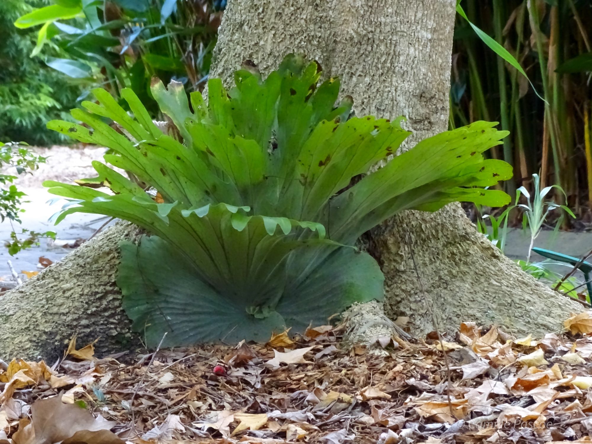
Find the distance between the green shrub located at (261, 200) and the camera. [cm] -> 178.6 cm
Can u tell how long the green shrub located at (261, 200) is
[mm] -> 948 mm
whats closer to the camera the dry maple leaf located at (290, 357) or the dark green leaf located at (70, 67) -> the dry maple leaf
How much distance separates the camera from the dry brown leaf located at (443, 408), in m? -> 1.488 m
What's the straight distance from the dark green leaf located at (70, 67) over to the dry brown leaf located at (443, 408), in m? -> 2.743 m
